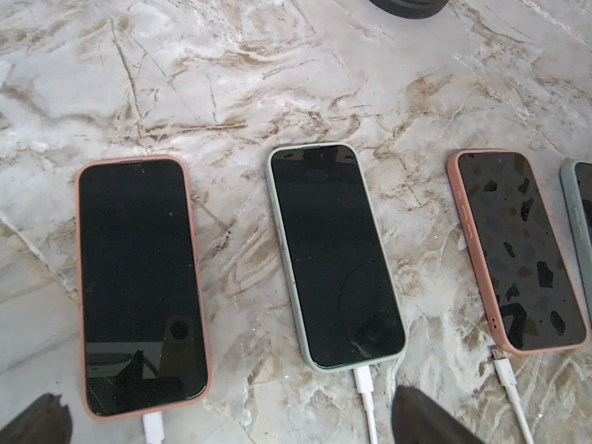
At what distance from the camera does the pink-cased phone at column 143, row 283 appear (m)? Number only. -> 0.192
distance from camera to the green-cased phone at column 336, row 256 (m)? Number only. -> 0.242
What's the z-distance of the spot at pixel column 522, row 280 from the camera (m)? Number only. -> 0.290
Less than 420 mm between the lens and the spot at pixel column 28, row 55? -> Yep
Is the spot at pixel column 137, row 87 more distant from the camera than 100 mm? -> Yep
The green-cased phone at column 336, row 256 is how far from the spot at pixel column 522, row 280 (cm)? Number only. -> 14.8
